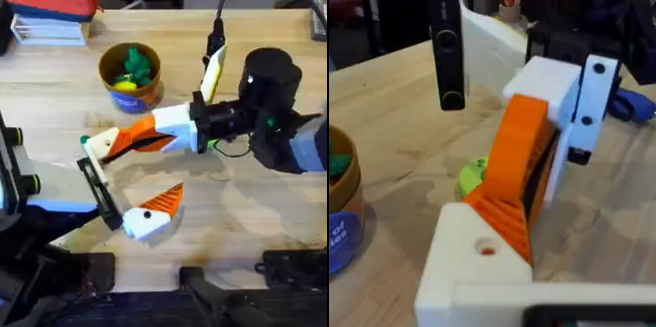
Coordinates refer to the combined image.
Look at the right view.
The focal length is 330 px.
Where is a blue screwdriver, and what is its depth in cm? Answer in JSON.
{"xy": [633, 104], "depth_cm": 57.5}
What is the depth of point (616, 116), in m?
0.602
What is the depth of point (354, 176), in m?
0.277
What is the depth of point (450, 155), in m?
0.461
